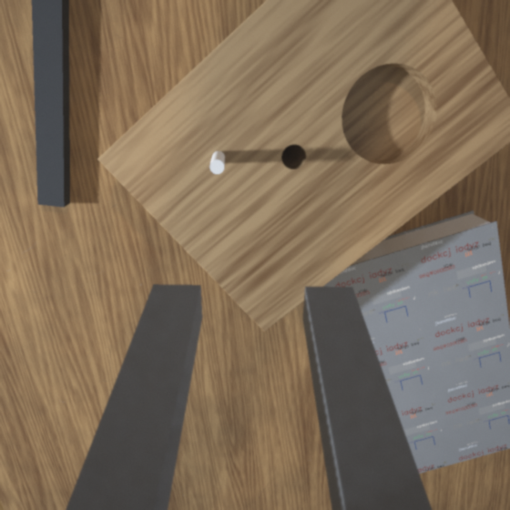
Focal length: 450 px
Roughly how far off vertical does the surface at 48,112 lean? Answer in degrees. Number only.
90
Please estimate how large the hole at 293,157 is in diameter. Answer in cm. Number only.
1.4
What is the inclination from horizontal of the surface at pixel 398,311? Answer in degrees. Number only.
0
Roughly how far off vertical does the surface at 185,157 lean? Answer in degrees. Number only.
90
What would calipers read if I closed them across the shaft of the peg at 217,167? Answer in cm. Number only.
0.7
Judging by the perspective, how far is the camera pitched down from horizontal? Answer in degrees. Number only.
70
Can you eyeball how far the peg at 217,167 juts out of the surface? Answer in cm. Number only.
3.7
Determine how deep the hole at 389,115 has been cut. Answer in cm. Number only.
1.6
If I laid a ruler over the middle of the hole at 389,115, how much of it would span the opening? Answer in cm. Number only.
5.3
